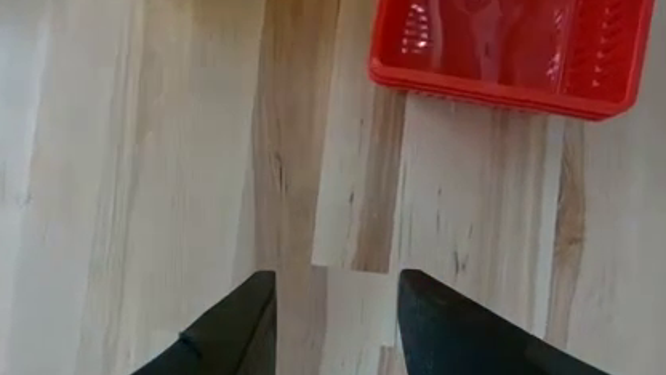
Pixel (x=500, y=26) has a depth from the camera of 30.5 cm.
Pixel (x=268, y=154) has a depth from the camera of 30.5 cm.
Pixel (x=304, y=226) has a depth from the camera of 30.1 cm.
